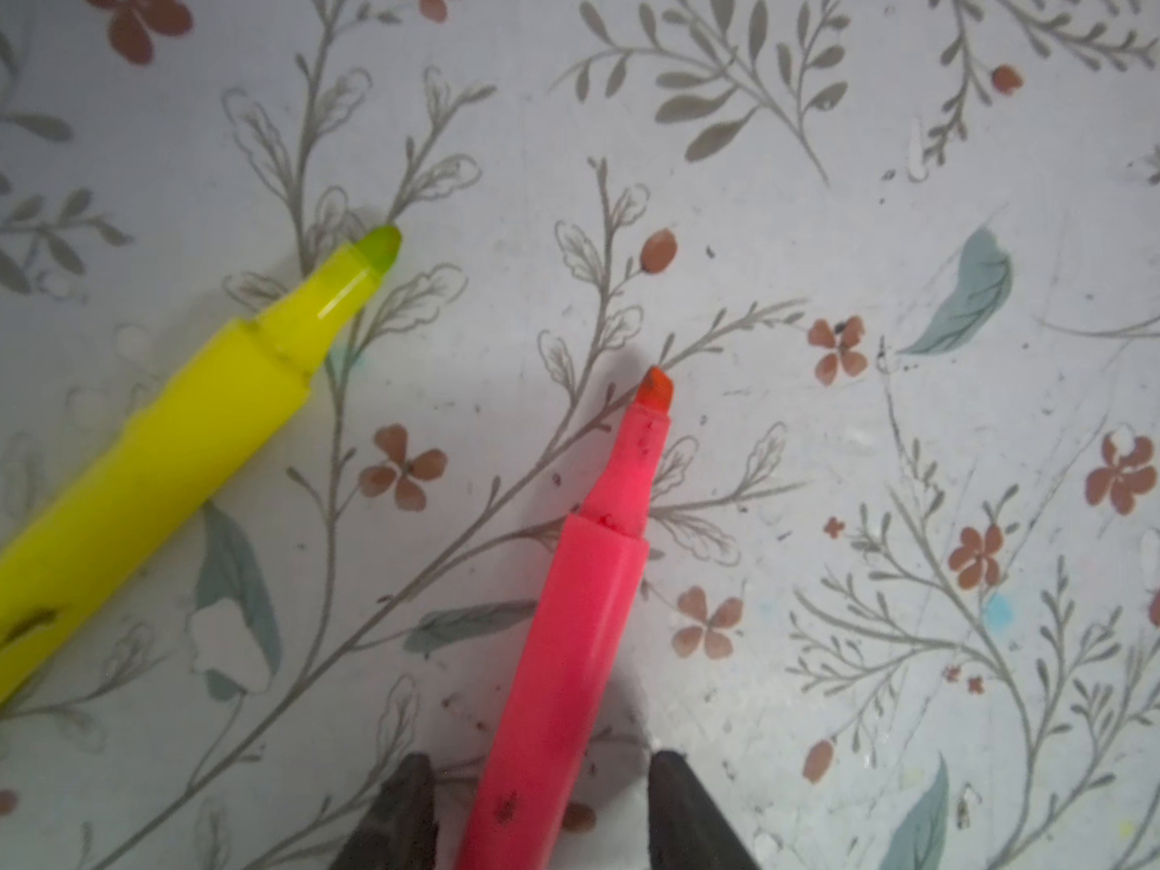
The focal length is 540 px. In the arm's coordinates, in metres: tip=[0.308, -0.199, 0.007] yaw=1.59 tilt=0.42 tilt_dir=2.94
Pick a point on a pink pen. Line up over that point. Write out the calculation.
Pink pen: pixel (574, 634)
Spot straight below the gripper: (543, 786)
Offset right in the picture: about 0.004 m
Offset up in the picture: about 0.028 m
Picture right, in the arm's axes = (cos(yaw), sin(yaw)) = (cos(1.59), sin(1.59)) = (-0.019, 1.000)
Picture up, in the arm's axes = (-sin(yaw), cos(yaw)) = (-1.000, -0.019)
Move = offset right * picture right + offset up * picture up = 0.004 * (-0.019, 1.000) + 0.028 * (-1.000, -0.019) = (-0.028, 0.003) m
New position = tip + move = (0.308, -0.199) + (-0.028, 0.003) = (0.280, -0.196) m
Length of the move = sqrt((-0.028)^2 + 0.003^2) = 0.028 m
Lined up to begin with (within 0.02 m)? 0.028 >= 0.02, so no
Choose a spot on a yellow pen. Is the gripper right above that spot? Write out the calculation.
Yellow pen: pixel (114, 514)
Spot straight below the gripper: (543, 786)
Offset right in the picture: about -0.063 m
Offset up in the picture: about 0.047 m
Picture right, in the arm's axes = (cos(yaw), sin(yaw)) = (cos(1.59), sin(1.59)) = (-0.019, 1.000)
Picture up, in the arm's axes = (-sin(yaw), cos(yaw)) = (-1.000, -0.019)
Move = offset right * picture right + offset up * picture up = -0.063 * (-0.019, 1.000) + 0.047 * (-1.000, -0.019) = (-0.046, -0.064) m
New position = tip + move = (0.308, -0.199) + (-0.046, -0.064) = (0.262, -0.263) m
Length of the move = sqrt((-0.046)^2 + (-0.064)^2) = 0.079 m
Lined up (within 0.02 m)? 0.079 >= 0.02, so no
